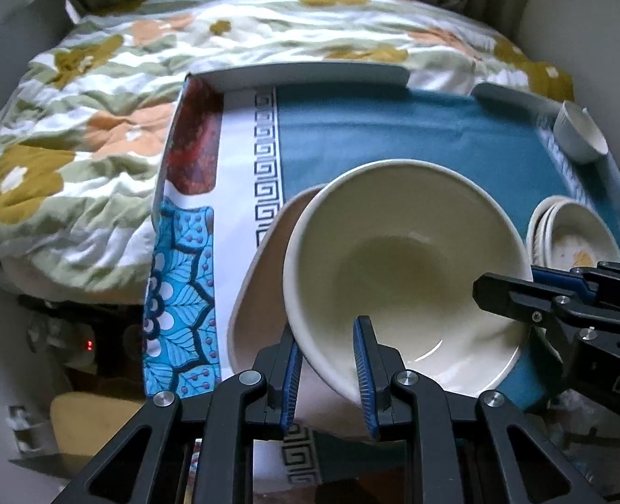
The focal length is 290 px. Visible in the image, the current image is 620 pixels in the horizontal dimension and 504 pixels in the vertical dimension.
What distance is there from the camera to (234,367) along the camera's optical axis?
0.141 m

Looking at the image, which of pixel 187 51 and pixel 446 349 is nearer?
pixel 446 349

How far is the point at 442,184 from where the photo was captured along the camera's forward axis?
5.16 inches

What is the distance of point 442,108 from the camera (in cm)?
30.5

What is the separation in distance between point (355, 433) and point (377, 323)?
6.6cm

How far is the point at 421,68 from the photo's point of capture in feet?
1.805

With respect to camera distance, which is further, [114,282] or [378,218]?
[114,282]

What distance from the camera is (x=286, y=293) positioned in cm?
10.5

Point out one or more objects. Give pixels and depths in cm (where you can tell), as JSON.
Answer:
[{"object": "floral quilt", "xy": [96, 120]}, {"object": "small white cup", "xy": [580, 134]}, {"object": "bowl", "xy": [403, 265], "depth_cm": 15.5}]

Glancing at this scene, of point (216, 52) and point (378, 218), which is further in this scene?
point (216, 52)

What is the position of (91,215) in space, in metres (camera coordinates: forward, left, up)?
(0.395, 0.387, 0.063)

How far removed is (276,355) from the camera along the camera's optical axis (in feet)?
0.304

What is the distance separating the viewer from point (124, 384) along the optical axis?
2.398 feet

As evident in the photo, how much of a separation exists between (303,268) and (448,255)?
0.086 meters

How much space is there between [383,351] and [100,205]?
521 millimetres

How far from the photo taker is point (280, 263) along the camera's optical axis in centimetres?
16.5

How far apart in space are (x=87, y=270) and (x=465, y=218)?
1.759 feet

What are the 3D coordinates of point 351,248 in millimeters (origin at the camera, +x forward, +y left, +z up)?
(145, -21, 2)
